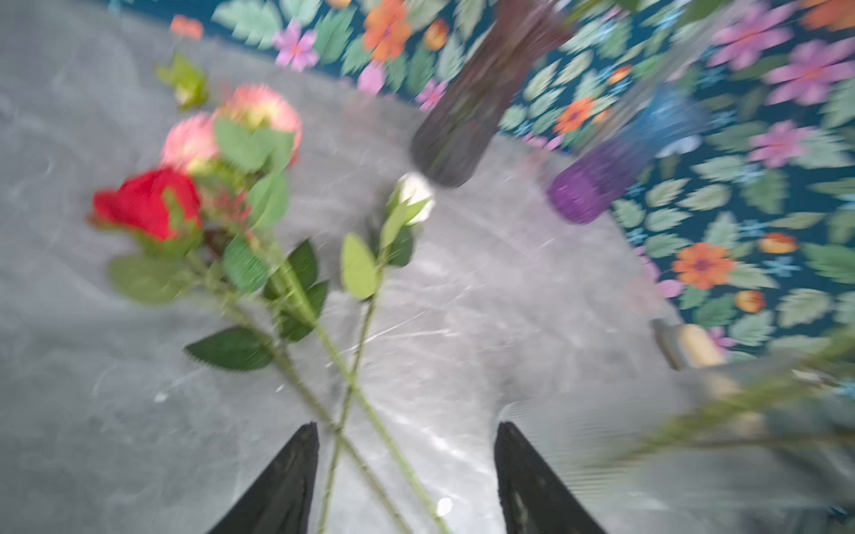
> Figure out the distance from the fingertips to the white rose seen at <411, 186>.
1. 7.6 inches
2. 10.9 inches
2
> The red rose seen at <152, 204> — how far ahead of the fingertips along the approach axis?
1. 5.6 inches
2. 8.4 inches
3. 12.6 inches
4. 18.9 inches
1
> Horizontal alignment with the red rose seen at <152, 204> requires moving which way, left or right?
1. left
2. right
1
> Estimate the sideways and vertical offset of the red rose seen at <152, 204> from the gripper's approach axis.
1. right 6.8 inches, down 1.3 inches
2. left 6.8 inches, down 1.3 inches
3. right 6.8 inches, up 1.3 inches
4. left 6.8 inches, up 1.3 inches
4
